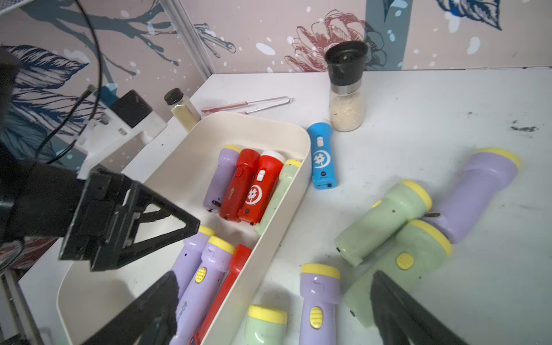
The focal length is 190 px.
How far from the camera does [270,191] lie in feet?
1.027

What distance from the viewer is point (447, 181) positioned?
0.890 ft

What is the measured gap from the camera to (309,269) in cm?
21.9

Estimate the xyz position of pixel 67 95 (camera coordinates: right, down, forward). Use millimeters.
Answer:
(-494, -168, 461)

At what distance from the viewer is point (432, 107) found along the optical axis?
1.141 ft

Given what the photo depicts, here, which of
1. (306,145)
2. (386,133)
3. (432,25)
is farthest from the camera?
(432,25)

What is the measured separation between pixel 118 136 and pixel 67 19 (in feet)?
1.605

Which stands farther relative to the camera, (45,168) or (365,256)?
(365,256)

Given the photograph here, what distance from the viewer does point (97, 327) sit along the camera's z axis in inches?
9.68

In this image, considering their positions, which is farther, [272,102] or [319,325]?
[272,102]

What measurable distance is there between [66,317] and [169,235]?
0.639ft

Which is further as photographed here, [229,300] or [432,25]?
[432,25]

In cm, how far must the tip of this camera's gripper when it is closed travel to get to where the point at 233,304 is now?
14.6

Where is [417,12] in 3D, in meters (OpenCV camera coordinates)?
(0.281, -0.289, 0.379)

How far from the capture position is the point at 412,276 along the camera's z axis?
7.75 inches

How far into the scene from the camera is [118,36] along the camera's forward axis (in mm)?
515

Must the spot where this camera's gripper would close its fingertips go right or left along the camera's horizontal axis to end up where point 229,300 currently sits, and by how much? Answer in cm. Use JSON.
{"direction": "left", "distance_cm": 4.6}

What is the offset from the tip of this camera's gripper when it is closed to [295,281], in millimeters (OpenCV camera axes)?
(27, 86, 161)

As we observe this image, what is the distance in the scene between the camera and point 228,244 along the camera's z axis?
26.7 cm

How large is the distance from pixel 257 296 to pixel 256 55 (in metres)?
0.609

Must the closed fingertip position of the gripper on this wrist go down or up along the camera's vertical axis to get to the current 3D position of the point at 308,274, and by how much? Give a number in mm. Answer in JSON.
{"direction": "down", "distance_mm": 57}

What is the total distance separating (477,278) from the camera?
20.8 centimetres

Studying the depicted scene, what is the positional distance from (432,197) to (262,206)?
23.8cm

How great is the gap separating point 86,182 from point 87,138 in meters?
0.058

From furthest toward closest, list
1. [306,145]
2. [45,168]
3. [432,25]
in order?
1. [432,25]
2. [306,145]
3. [45,168]

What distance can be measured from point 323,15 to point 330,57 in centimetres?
23.6

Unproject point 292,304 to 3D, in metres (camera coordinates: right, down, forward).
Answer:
(0.023, 0.156, 0.243)
